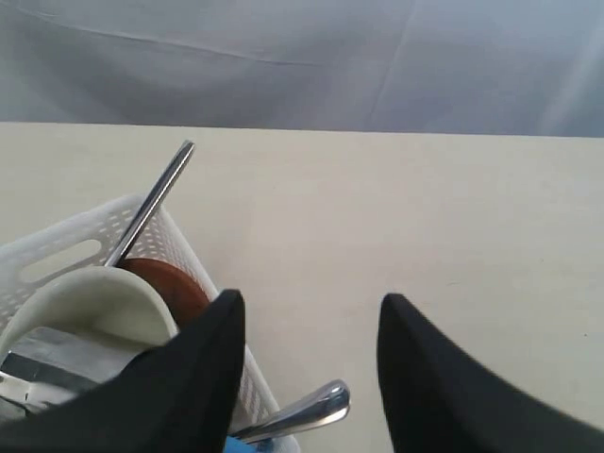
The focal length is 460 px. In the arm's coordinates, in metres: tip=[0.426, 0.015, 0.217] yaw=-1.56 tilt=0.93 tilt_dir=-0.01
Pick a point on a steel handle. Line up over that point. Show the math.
Steel handle: at (302, 411)
Where the gripper would land: (292, 417)
Error right in the picture ≈ 0.005 m
Error up in the picture ≈ 0.003 m
Picture right, in the arm's axes = (cos(yaw), sin(yaw)) = (cos(-1.56), sin(-1.56)) = (0.011, -1.000)
Picture up, in the arm's axes = (-sin(yaw), cos(yaw)) = (1.000, 0.011)
Move = error right · picture right + error up · picture up = 0.005 · (0.011, -1.000) + 0.003 · (1.000, 0.011) = (0.003, -0.005) m
New position = tip + move = (0.426, 0.015) + (0.003, -0.005) = (0.429, 0.010) m
Length of the move = √(0.003² + (-0.005)²) = 0.006 m
Lined up already (within 0.02 m)? 0.006 < 0.02, so yes
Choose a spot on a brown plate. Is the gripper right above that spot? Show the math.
Brown plate: at (170, 282)
Where the gripper would land: (292, 417)
Error right in the picture ≈ -0.081 m
Error up in the picture ≈ 0.090 m
Picture right, in the arm's axes = (cos(yaw), sin(yaw)) = (cos(-1.56), sin(-1.56)) = (0.011, -1.000)
Picture up, in the arm's axes = (-sin(yaw), cos(yaw)) = (1.000, 0.011)
Move = error right · picture right + error up · picture up = -0.081 · (0.011, -1.000) + 0.090 · (1.000, 0.011) = (0.089, 0.082) m
New position = tip + move = (0.426, 0.015) + (0.089, 0.082) = (0.515, 0.097) m
Length of the move = √(0.089² + 0.082²) = 0.121 m
Lined up (within 0.02 m)? 0.121 ≥ 0.02, so no
